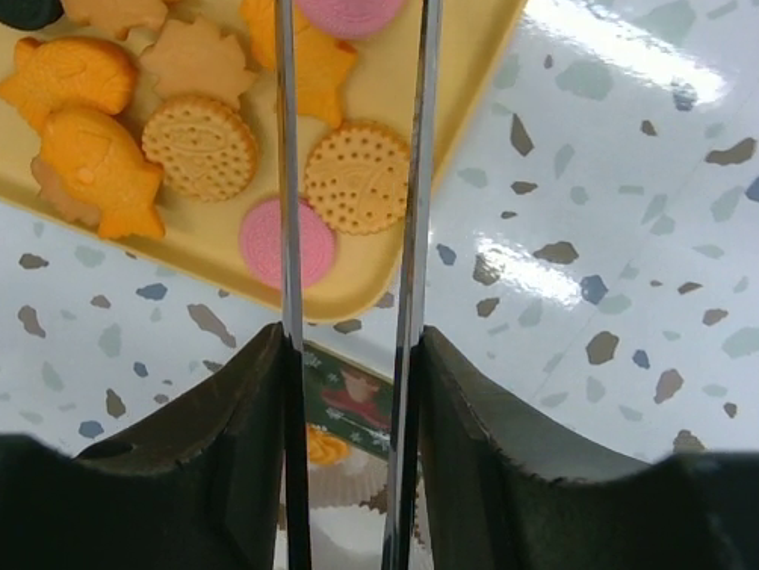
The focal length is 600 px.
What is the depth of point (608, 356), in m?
0.289
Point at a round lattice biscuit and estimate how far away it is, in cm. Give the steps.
Position in the image: (203, 145)
Edges: (161, 108), (242, 189)
Apparent size = √((242 - 161)² + (189 - 108)²) = 115 px
Physical size ≈ 4.5 cm
Depth = focal length · physical size / apparent size = 600 · 4.5 / 115 = 23.5 cm
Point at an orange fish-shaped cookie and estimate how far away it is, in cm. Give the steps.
Position in the image: (96, 156)
Edges: (60, 111), (158, 238)
Apparent size = √((158 - 60)² + (238 - 111)²) = 160 px
Physical size ≈ 6.2 cm
Depth = focal length · physical size / apparent size = 600 · 6.2 / 160 = 23.2 cm
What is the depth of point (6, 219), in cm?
28.7
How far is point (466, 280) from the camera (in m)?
0.279
